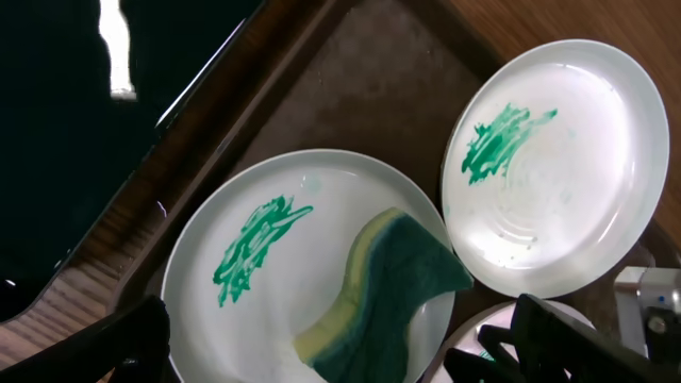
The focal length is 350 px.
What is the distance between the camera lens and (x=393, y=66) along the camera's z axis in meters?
0.234

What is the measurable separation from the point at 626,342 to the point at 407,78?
0.189m

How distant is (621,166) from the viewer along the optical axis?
26.5cm

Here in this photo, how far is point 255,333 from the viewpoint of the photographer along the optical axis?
0.223m

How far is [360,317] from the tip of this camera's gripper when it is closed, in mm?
121

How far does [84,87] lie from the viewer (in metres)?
0.184

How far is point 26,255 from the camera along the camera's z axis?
0.184 meters

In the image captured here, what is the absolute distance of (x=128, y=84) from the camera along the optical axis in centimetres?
19.0

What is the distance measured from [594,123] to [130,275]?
0.331m

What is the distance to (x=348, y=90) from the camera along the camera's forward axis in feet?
0.743

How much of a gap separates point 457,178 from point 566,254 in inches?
4.72

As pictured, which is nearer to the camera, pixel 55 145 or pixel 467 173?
pixel 55 145

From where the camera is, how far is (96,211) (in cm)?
19.1

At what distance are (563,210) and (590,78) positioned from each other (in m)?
0.099

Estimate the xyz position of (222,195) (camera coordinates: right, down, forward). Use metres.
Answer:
(-0.067, 0.001, 0.195)

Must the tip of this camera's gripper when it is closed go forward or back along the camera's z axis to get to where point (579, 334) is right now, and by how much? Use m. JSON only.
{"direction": "back", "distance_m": 0.026}

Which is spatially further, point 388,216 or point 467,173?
point 467,173

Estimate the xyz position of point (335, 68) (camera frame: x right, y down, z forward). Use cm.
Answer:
(-0.3, -8.0, 22.2)

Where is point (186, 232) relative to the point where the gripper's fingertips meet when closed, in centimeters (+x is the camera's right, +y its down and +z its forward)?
(-8.4, -1.2, 9.3)

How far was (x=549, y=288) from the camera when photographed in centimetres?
26.5

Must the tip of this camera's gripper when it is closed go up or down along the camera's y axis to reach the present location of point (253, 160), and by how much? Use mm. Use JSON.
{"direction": "up", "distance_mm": 54}

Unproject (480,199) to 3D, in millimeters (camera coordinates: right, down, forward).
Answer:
(103, 5, 254)

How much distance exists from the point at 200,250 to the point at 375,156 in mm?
126

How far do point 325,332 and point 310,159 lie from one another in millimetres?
110
